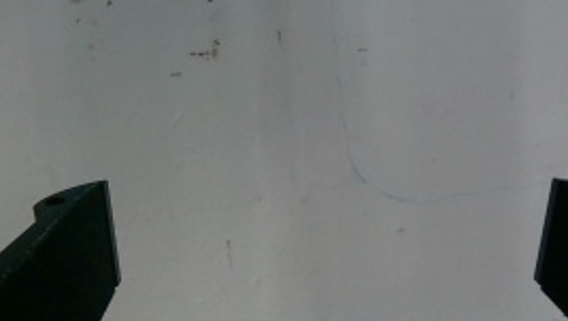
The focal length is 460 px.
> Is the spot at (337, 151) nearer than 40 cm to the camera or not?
Yep.
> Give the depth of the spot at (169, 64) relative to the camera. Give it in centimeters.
21.5 cm.
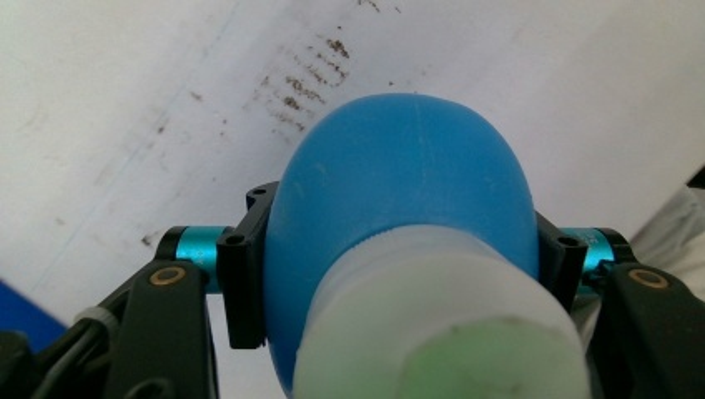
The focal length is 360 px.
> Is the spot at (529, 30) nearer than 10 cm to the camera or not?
Nope.
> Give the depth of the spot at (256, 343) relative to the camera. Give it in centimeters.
8.8 cm.
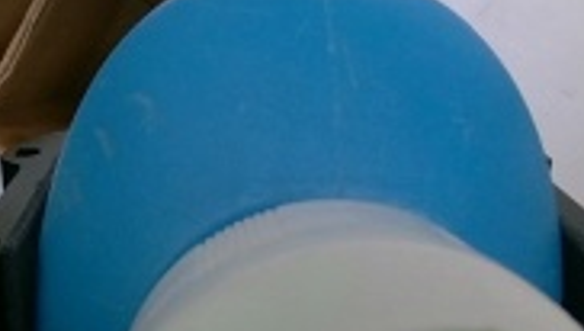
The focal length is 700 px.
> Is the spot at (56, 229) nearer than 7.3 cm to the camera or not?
Nope.
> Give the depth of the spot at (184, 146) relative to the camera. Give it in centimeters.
8.8 cm.
